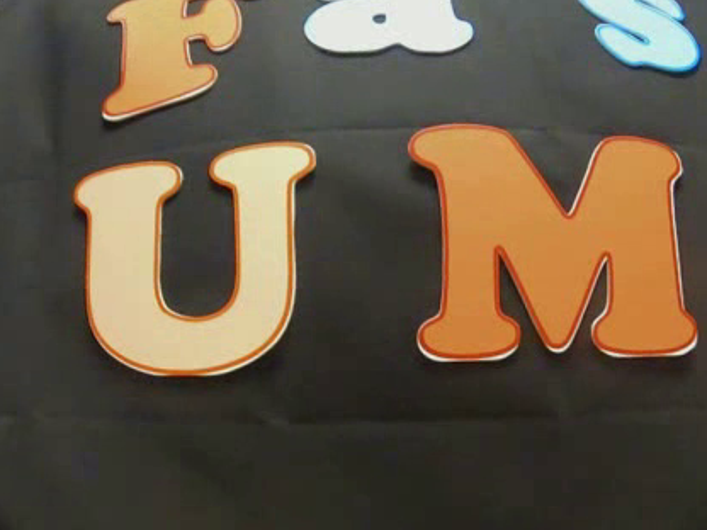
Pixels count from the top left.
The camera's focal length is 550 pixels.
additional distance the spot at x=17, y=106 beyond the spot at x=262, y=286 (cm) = 9.8
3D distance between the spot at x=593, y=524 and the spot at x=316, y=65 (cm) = 77.1
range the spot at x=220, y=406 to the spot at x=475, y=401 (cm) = 29.9
